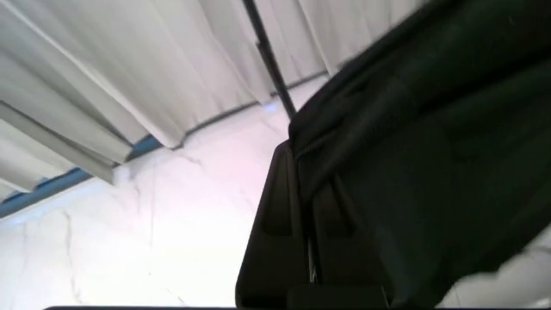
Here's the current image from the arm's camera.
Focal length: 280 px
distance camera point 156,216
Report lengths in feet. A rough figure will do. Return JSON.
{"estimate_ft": 5}

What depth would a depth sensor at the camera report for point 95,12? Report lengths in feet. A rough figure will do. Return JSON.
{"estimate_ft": 4}

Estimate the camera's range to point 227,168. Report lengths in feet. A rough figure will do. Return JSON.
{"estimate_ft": 5}

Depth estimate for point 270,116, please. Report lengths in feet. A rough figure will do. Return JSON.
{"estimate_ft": 5}

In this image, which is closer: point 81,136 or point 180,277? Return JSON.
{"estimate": "point 180,277"}

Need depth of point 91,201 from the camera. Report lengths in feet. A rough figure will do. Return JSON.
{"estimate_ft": 5}

